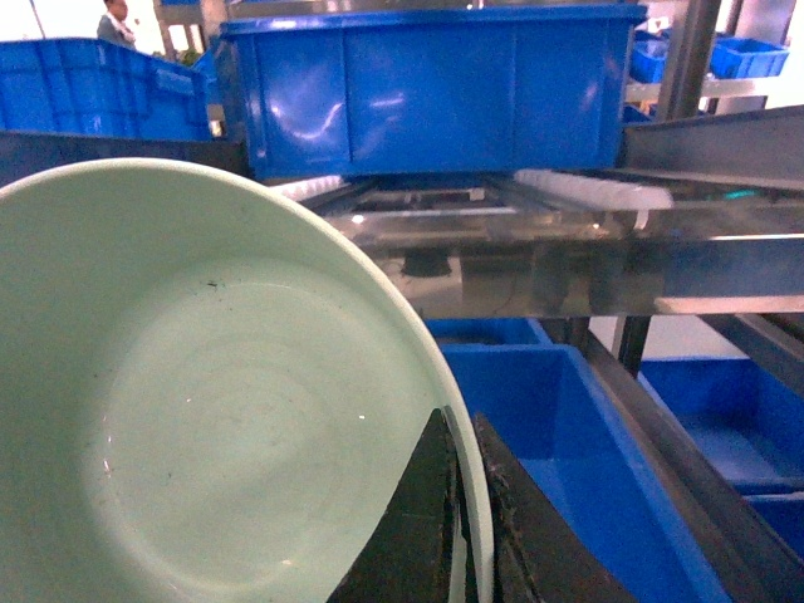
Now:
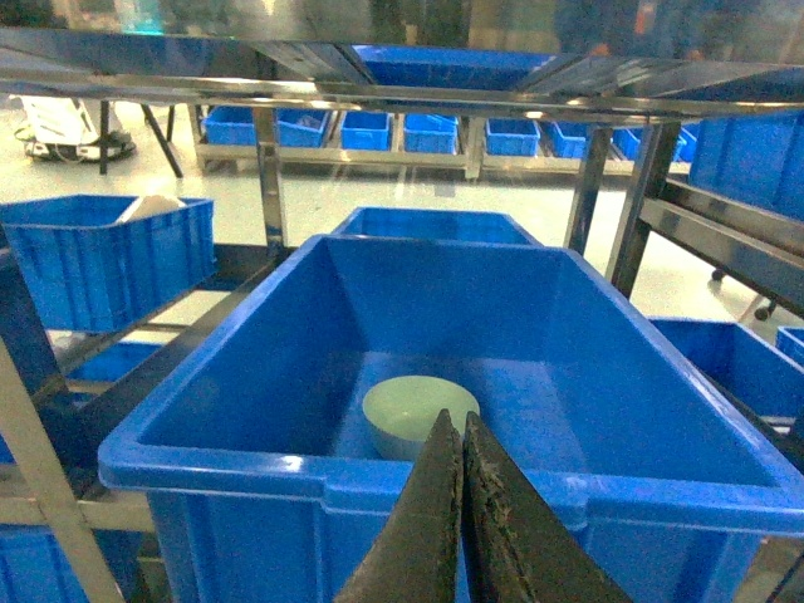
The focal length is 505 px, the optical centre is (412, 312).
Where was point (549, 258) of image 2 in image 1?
[548, 359]
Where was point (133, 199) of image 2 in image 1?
hidden
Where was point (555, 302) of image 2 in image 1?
[563, 401]
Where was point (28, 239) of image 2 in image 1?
hidden
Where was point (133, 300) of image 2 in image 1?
hidden
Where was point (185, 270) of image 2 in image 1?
hidden
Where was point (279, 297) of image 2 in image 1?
hidden
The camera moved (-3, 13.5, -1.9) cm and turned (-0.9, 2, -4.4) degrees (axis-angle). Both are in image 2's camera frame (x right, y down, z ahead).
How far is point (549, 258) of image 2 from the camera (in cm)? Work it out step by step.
Same point in image 1: (548, 359)
Lens distortion: small
With the camera's turn undone = (548, 359) rotated by (0.9, -2, 4.4) degrees = (525, 360)
Parallax in y = 360 - 258 = 102 px
Pixels from centre = 360 - 312 = 48 px
Depth = (focal length × move down - pixels from centre × move ahead) / parallax = (505 × 13.5 - 48 × (-1.9)) / 102 = (6817.5 - (-91.2)) / 102 = 6908.7 / 102 = 67.7 cm
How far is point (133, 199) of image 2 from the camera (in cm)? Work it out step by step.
Same point in image 1: hidden, so can't triangulate
Depth by eye ≈ 109.9 cm
